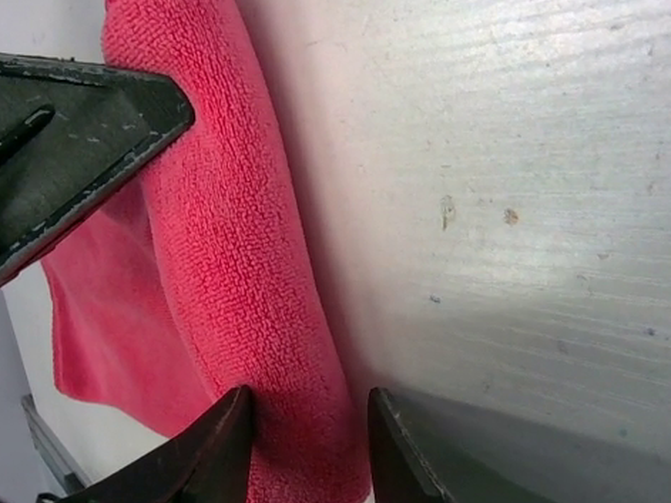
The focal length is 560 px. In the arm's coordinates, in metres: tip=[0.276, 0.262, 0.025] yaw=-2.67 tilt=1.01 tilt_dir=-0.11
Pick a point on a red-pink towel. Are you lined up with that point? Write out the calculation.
Red-pink towel: pixel (184, 295)
Going straight down, the gripper lands at: (309, 401)
Error right in the picture: about -0.032 m
Error up in the picture: about 0.025 m
Picture right, in the arm's axes = (cos(yaw), sin(yaw)) = (cos(-2.67), sin(-2.67)) = (-0.891, -0.454)
Picture up, in the arm's axes = (-sin(yaw), cos(yaw)) = (0.454, -0.891)
Move = error right * picture right + error up * picture up = -0.032 * (-0.891, -0.454) + 0.025 * (0.454, -0.891) = (0.040, -0.008) m
Goal = tip + move = (0.276, 0.262) + (0.040, -0.008) = (0.316, 0.254) m
Distance to move = sqrt(0.040^2 + (-0.008)^2) = 0.041 m
Lined up (within 0.02 m)? 0.041 >= 0.02, so no
